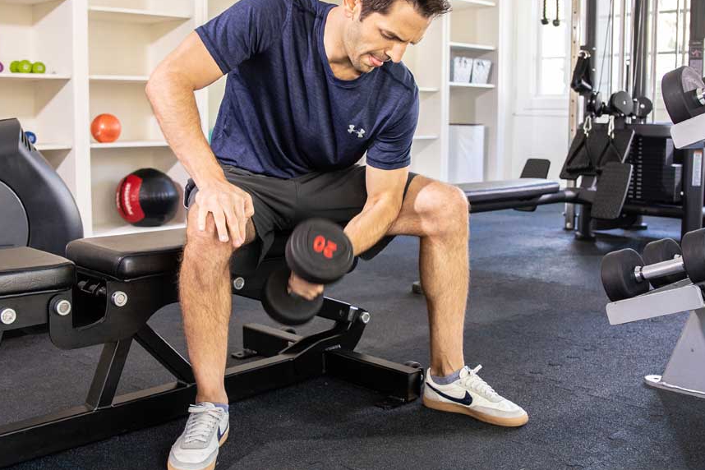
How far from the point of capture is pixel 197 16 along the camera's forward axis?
13.2ft

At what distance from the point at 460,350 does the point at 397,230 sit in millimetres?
306

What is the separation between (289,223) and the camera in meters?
1.90

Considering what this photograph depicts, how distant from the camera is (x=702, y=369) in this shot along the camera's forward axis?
2055 millimetres

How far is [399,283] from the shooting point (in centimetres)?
341

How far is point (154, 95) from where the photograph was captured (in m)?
1.63

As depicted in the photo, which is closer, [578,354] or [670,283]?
[670,283]

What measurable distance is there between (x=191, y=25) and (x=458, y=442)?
2.90 metres

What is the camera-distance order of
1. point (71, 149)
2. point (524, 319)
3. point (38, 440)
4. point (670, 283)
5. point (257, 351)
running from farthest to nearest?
point (71, 149) → point (524, 319) → point (257, 351) → point (670, 283) → point (38, 440)

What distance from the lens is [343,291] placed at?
328 centimetres

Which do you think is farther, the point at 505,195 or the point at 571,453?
the point at 505,195

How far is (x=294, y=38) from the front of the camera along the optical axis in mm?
1787

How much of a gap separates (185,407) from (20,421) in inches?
13.4

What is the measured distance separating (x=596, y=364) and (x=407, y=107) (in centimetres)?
97

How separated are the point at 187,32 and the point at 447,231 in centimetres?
264

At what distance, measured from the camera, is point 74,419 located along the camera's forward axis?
1701mm

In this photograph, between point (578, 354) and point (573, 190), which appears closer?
point (578, 354)

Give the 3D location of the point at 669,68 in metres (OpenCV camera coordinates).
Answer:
(2.32, -1.22, 6.16)

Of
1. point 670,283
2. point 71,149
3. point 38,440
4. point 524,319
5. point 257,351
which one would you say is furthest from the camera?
point 71,149

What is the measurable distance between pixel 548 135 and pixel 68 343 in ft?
18.1

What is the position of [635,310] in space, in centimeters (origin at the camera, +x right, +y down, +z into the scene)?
(63, 17, 189)

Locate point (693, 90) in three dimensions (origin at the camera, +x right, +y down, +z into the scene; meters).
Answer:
(0.70, -0.30, 1.73)

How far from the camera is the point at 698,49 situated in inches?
149
